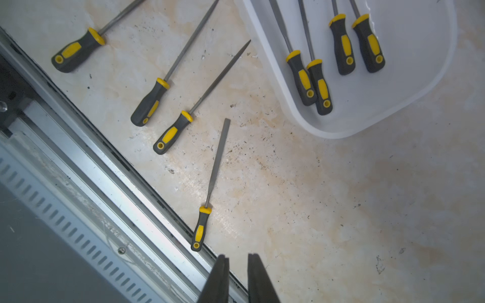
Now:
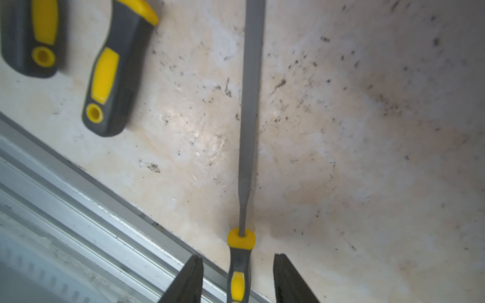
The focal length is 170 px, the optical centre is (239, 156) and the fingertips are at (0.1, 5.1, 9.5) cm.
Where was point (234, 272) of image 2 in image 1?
[199, 225]
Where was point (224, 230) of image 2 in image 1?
[197, 205]
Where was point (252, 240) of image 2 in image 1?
[210, 211]
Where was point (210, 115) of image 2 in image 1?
[203, 155]
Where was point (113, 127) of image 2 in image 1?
[165, 151]
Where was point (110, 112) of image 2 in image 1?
[166, 146]
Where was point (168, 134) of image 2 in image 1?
[183, 158]
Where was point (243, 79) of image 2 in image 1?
[218, 146]
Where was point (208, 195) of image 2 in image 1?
[193, 187]
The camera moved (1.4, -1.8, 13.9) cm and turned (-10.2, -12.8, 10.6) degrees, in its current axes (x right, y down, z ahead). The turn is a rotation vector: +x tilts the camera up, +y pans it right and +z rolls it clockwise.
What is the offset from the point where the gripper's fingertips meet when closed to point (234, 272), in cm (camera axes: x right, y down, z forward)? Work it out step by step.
Same point in image 1: (199, 225)
Lens distortion: small
Without the rotation = (199, 225) rotated by (10.2, 12.8, -10.6) degrees = (248, 193)
Shift in y = 193 - 272 = -79 px
Pixels from centre = 193 - 156 = 37 px
Depth = (focal length * move down - pixels from centre * move ahead) / shift = (170 * (-1.8) - 37 * 13.9) / (-79) = (-306 - 514.3) / (-79) = -820.3 / (-79) = 10.4 cm
Right of the camera ≈ -0.3 cm
Down from the camera ≈ 6.6 cm
From the fingertips = (right, down, depth) - fingertips = (-0.3, 6.6, 10.4) - (0.1, 5.1, 9.5) = (-0.4, 1.5, 0.9) cm
Would the fingertips close on that exact spot? maybe
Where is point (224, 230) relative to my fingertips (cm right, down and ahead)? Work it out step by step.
Same point in image 1: (197, 205)
Lens distortion: small
Without the rotation = (197, 205) rotated by (10.2, 12.8, -10.6) degrees = (243, 176)
Shift in y = 176 - 230 = -54 px
Pixels from centre = 176 - 156 = 20 px
Depth = (focal length * move down - pixels from centre * move ahead) / shift = (170 * (-1.8) - 20 * 13.9) / (-54) = (-306 - 278) / (-54) = -584 / (-54) = 10.8 cm
Right of the camera ≈ -0.9 cm
Down from the camera ≈ 4.3 cm
From the fingertips = (right, down, depth) - fingertips = (-0.9, 4.3, 10.8) - (0.1, 5.1, 9.5) = (-1.0, -0.8, 1.3) cm
Would the fingertips close on that exact spot? maybe
